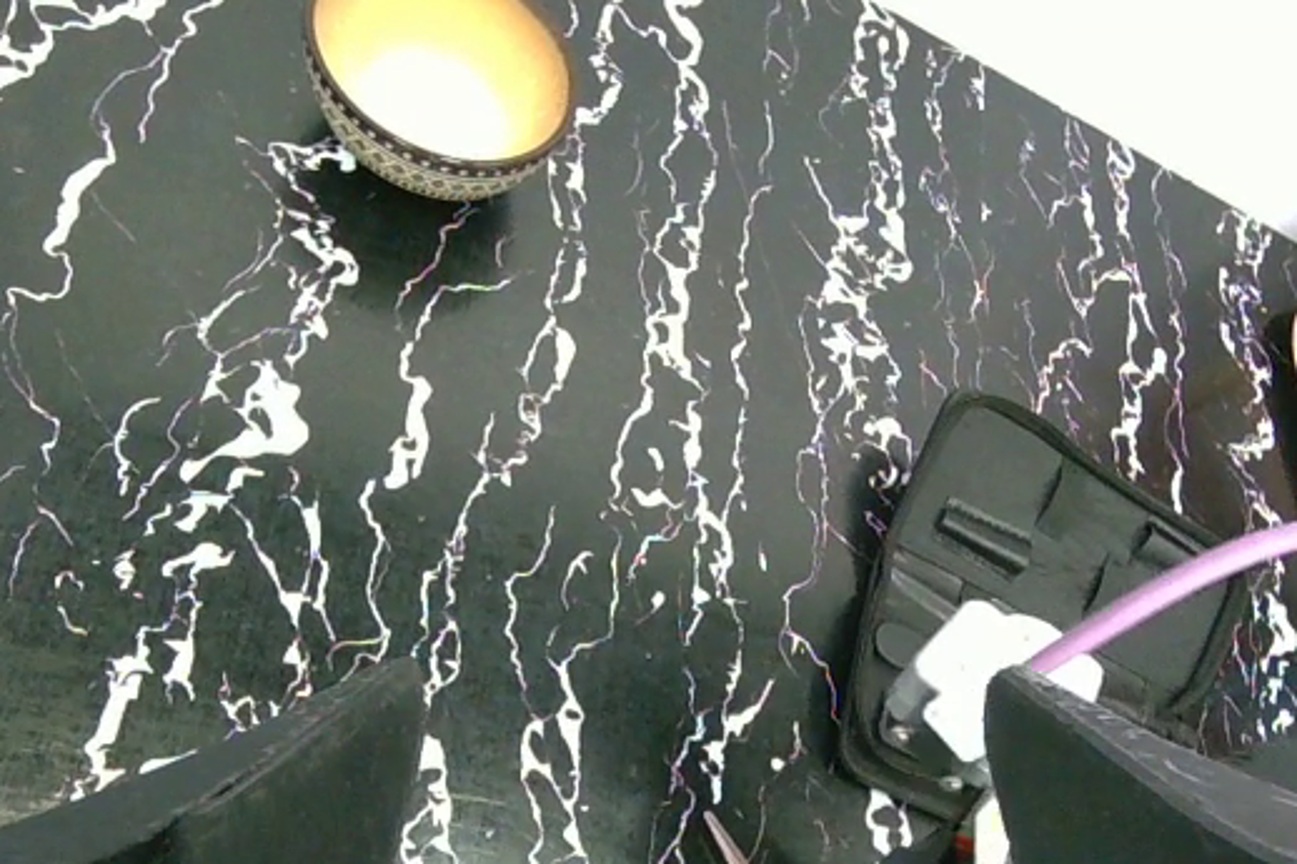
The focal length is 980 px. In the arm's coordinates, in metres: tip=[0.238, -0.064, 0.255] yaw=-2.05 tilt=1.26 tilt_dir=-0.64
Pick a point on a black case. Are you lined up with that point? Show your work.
Black case: pixel (1015, 519)
Spot straight below the gripper: (409, 819)
Gap right in the picture ≈ 0.286 m
Gap up in the picture ≈ 0.165 m
Picture right, in the arm's axes = (cos(yaw), sin(yaw)) = (cos(-2.05), sin(-2.05)) = (-0.461, -0.887)
Picture up, in the arm's axes = (-sin(yaw), cos(yaw)) = (0.887, -0.461)
Move = gap right × picture right + gap up × picture up = 0.286 × (-0.461, -0.887) + 0.165 × (0.887, -0.461) = (0.015, -0.330) m
New position = tip + move = (0.238, -0.064) + (0.015, -0.330) = (0.253, -0.394) m
Length of the move = √(0.015² + (-0.330)²) = 0.330 m
Lined up (within 0.02 m)? 0.330 ≥ 0.02, so no
